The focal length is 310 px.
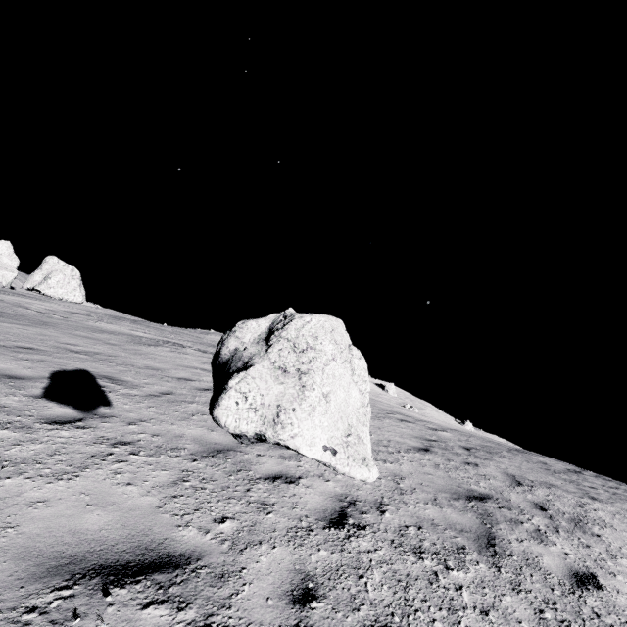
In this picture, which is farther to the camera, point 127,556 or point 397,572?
point 397,572

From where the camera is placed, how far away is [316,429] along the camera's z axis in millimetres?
1249

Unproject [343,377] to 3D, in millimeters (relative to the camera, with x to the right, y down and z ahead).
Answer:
(141, 302, 1478)

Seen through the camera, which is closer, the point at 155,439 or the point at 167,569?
the point at 167,569

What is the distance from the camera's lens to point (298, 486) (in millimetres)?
4551

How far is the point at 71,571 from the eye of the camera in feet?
7.52

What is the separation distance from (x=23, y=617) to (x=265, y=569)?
5.48 feet

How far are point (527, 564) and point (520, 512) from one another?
193cm

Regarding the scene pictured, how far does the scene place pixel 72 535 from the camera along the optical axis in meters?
2.61

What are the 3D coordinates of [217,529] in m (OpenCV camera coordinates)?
(-0.98, 2.18, 3.17)

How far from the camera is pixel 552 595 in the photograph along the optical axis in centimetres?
358

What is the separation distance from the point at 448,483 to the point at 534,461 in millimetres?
7411

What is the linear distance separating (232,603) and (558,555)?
15.8 feet

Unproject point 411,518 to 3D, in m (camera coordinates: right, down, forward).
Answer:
(1.41, 2.95, 4.50)

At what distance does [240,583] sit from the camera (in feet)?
8.51

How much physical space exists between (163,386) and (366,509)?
582cm

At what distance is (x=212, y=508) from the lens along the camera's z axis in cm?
348

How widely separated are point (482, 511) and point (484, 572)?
1.92 meters

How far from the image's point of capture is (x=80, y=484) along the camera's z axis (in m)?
3.29

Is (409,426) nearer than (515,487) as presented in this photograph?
No

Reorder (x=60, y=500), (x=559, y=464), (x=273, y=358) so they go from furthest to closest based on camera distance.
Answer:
(x=559, y=464), (x=60, y=500), (x=273, y=358)

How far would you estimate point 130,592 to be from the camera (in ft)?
7.41

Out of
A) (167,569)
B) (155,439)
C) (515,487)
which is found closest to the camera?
(167,569)
